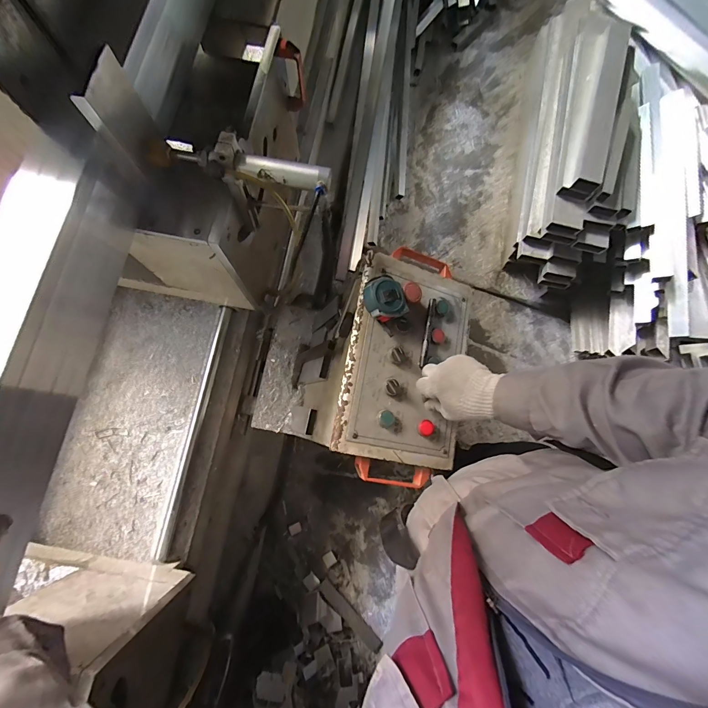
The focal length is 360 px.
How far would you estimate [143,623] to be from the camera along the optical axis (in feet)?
1.815

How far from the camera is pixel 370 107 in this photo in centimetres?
139.2

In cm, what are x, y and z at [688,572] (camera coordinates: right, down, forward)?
(16.4, 10.7, 17.6)

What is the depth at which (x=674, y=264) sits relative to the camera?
115.4 cm

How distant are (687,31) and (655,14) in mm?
170

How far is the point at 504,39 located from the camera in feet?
5.917

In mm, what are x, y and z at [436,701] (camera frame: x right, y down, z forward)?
(48, 203, 210)

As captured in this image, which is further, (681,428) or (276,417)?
(276,417)

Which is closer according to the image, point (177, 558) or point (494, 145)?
point (177, 558)

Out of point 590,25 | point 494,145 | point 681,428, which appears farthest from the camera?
point 494,145

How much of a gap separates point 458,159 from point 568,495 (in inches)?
68.36

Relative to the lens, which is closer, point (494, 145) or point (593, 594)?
point (593, 594)

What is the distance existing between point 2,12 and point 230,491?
0.972 meters

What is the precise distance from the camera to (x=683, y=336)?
1.164 m

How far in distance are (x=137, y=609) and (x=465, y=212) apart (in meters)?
1.668

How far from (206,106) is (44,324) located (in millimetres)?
470

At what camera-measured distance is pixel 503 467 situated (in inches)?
18.29

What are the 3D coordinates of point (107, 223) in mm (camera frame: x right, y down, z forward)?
(-346, -183, 504)

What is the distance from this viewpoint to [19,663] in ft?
0.966

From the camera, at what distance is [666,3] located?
1.642 metres

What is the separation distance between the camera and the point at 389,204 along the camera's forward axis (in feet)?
5.029

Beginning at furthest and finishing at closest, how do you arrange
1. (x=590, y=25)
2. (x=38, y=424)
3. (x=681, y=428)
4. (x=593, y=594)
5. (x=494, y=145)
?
(x=494, y=145) → (x=590, y=25) → (x=38, y=424) → (x=681, y=428) → (x=593, y=594)

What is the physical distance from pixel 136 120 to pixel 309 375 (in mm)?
588
